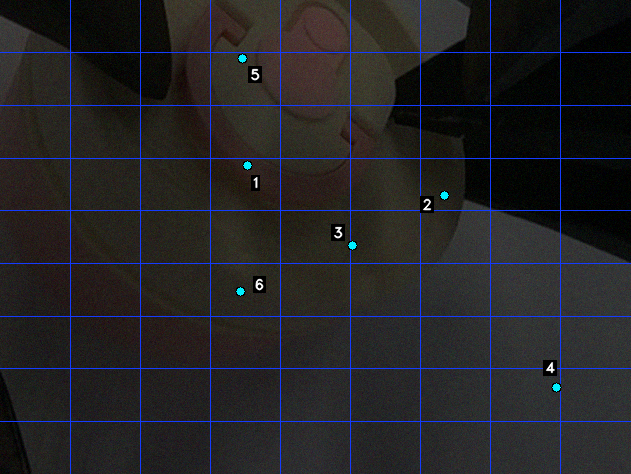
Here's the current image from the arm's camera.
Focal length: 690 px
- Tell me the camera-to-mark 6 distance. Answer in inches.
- 5.6 in
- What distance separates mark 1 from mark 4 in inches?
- 7.8 in
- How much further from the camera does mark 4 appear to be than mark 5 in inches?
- 5.2 in
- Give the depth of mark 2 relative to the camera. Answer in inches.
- 7.2 in
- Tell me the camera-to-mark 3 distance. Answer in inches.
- 6.4 in
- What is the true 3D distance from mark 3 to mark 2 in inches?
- 1.4 in
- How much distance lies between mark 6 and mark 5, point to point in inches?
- 2.1 in
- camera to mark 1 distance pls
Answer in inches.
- 5.8 in
